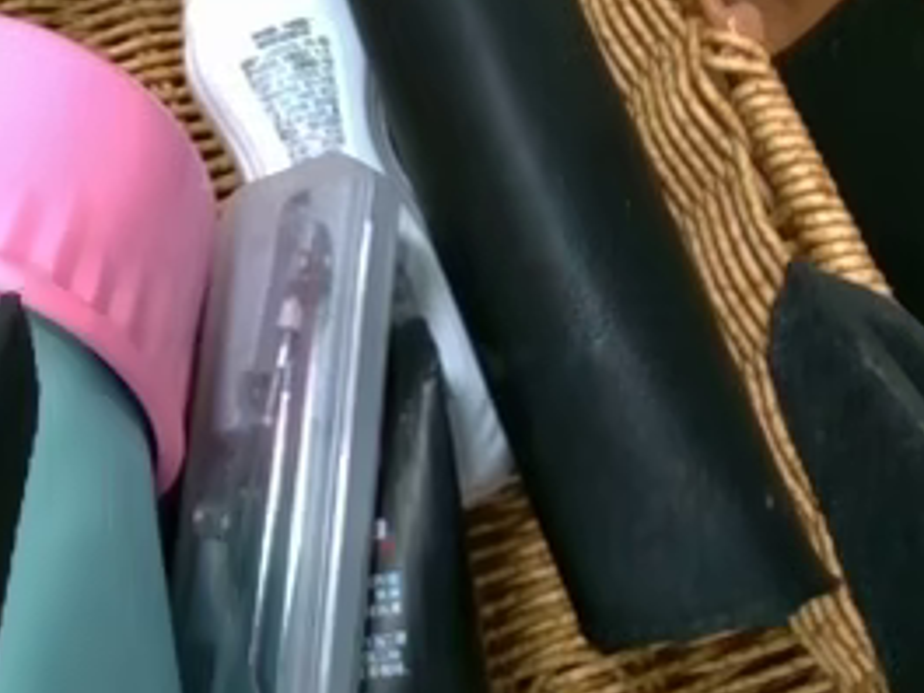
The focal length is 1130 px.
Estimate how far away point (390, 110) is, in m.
0.213
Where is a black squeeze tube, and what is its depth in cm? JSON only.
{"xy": [663, 502], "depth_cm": 17.1}
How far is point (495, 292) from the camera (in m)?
0.193
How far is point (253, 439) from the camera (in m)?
0.183
